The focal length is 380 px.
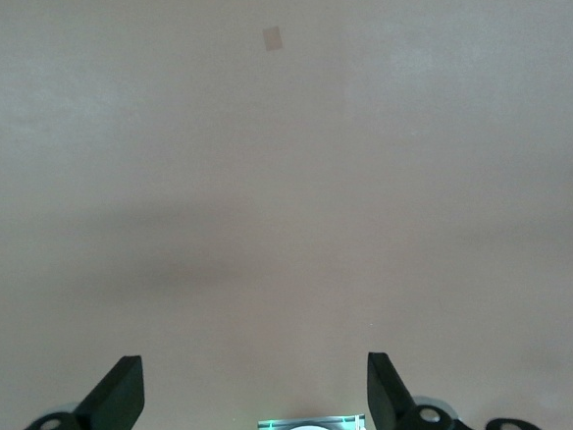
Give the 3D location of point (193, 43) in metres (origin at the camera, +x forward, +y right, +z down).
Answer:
(0.535, -0.131, -0.242)

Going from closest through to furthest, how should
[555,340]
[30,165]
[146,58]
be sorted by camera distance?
[146,58] < [30,165] < [555,340]

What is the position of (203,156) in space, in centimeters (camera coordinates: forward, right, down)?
(57.2, -12.5, -8.8)

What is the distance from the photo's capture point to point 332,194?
0.586 m

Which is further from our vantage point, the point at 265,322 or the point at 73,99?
the point at 265,322

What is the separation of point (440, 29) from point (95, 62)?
0.490 metres

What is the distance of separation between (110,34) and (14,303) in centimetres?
46.9

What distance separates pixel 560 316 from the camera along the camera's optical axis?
2.076 ft

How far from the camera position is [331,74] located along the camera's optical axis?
544mm

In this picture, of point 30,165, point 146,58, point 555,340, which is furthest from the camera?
point 555,340

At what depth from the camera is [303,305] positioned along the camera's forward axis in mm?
631

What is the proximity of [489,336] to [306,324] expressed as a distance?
0.310 meters

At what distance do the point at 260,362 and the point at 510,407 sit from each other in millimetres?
455

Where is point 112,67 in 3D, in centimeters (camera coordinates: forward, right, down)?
(54.3, -25.1, -21.3)

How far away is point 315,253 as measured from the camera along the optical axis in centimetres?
60.8

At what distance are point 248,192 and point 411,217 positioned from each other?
25.6cm

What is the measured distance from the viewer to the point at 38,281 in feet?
2.043

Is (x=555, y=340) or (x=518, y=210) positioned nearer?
(x=518, y=210)

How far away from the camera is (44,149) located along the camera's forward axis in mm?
571

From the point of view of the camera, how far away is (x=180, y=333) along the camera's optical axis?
645 millimetres

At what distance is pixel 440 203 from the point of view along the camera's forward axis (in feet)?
1.930

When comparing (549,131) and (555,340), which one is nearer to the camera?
(549,131)

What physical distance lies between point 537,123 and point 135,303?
686mm
